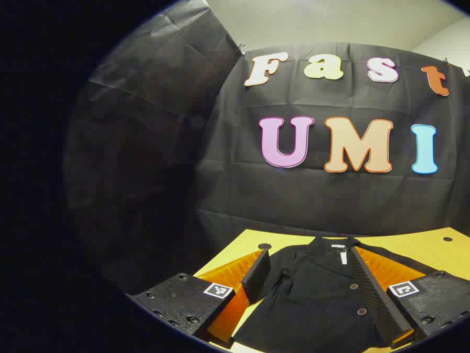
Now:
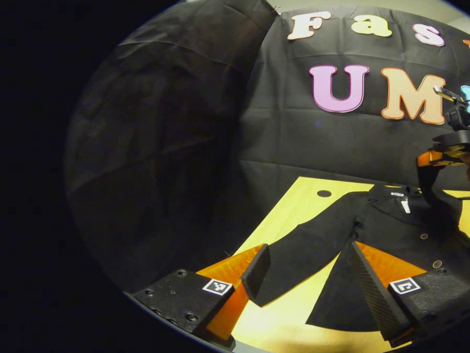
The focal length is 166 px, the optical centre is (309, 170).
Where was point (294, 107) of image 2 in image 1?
[244, 161]
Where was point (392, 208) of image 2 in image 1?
[328, 260]
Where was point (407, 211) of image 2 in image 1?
[344, 263]
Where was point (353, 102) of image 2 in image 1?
[297, 157]
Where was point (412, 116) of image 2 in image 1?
[355, 167]
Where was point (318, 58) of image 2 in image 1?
[268, 109]
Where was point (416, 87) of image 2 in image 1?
[360, 136]
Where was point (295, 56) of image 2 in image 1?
[248, 105]
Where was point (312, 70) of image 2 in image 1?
[261, 122]
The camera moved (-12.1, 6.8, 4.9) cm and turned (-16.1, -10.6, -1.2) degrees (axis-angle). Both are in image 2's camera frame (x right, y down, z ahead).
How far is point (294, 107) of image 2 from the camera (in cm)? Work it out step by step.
In image 1: (244, 161)
Lens distortion: too large to triangulate
Depth by eye ≈ 85.5 cm
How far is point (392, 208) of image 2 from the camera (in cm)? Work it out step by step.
In image 1: (328, 260)
Lens distortion: too large to triangulate
Depth by eye ≈ 48.0 cm
